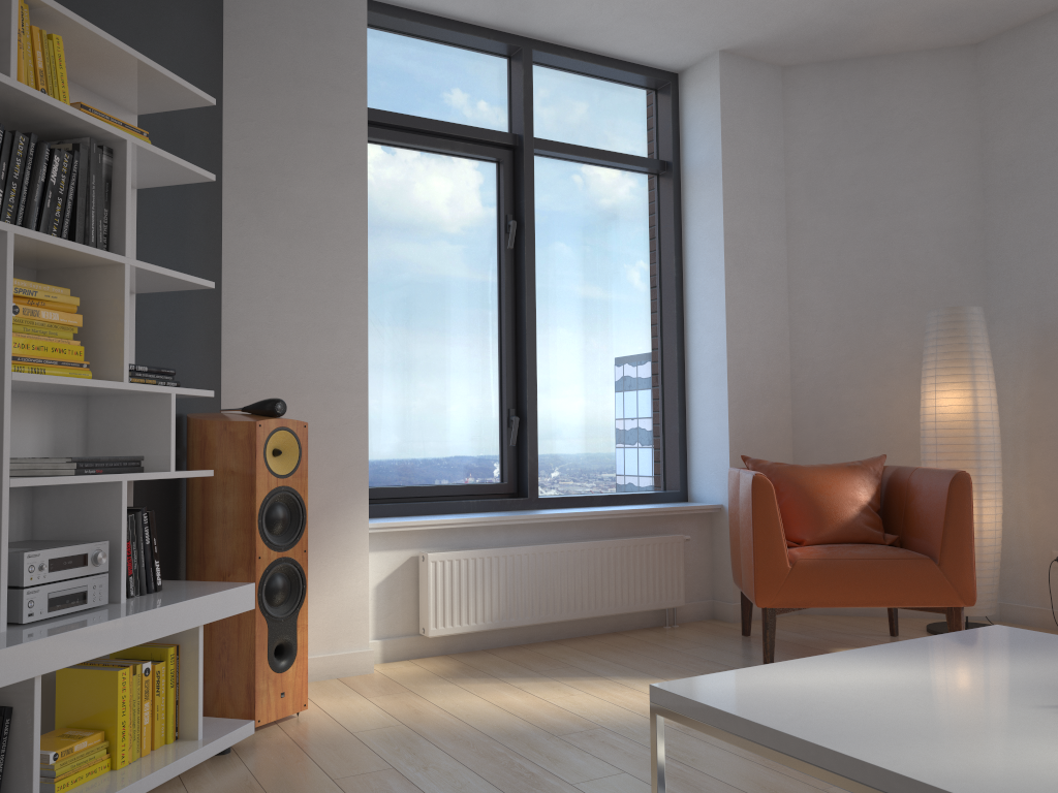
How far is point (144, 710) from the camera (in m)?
2.520
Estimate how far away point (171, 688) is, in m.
2.661
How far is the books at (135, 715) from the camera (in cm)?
251.3
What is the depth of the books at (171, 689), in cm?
264.6
